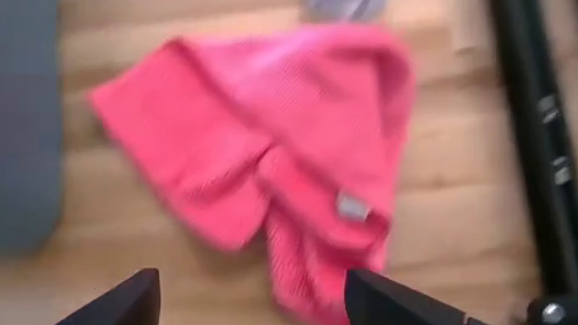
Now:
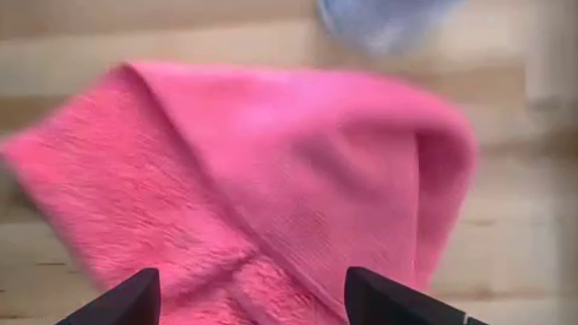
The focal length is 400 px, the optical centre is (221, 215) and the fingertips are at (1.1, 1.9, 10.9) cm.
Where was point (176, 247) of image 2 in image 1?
[213, 155]
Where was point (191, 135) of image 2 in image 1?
[220, 77]
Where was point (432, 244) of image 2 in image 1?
[395, 135]
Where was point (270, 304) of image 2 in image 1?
[283, 184]
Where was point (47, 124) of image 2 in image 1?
[120, 81]
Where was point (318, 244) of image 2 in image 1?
[314, 136]
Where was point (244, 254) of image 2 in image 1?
[263, 148]
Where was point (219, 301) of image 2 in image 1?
[246, 187]
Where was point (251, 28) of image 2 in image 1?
[258, 12]
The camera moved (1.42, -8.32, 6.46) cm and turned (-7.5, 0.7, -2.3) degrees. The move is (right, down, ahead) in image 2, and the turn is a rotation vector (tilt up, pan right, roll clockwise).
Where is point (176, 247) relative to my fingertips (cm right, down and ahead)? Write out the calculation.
Match in image 1: (213, 155)
Lens distortion: small
Corrected for the turn = (213, 155) rotated by (7.5, -0.7, 2.3) degrees = (211, 100)
Shift in y = 100 − 247 = -147 px
Pixels from centre = 100 − 215 = -115 px
Depth = (focal length × move down − pixels from centre × move ahead) ÷ shift = (400 × (-8.32) − (-115) × 6.46) ÷ (-147) = (-3328 − (-742.9)) ÷ (-147) = -2585.1 ÷ (-147) = 17.6 cm
Right of the camera = (x − centre x) × depth ÷ focal length = (176 − 221) × 17.6 ÷ 400 = -2.0 cm
Down from the camera = (y − centre y) × depth ÷ focal length = (247 − 215) × 17.6 ÷ 400 = 1.4 cm
Offset = (right, down, depth) − fingertips = (-2.0, 1.4, 17.6) − (1.1, 1.9, 10.9) = (-3.1, -0.5, 6.7) cm
Between the fingers? no
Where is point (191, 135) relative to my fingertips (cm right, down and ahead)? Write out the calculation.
Match in image 1: (220, 77)
Lens distortion: small
Corrected for the turn = (220, 77) rotated by (7.5, -0.7, 2.3) degrees = (222, 15)
Shift in y = 15 − 135 = -120 px
Pixels from centre = 15 − 215 = -200 px
Depth = (focal length × move down − pixels from centre × move ahead) ÷ shift = (400 × (-8.32) − (-200) × 6.46) ÷ (-120) = (-3328 − (-1292)) ÷ (-120) = -2036 ÷ (-120) = 17.0 cm
Right of the camera = (x − centre x) × depth ÷ focal length = (191 − 221) × 17.0 ÷ 400 = -1.3 cm
Down from the camera = (y − centre y) × depth ÷ focal length = (135 − 215) × 17.0 ÷ 400 = -3.4 cm
Offset = (right, down, depth) − fingertips = (-1.3, -3.4, 17.0) − (1.1, 1.9, 10.9) = (-2.4, -5.3, 6.1) cm
Between the fingers? no
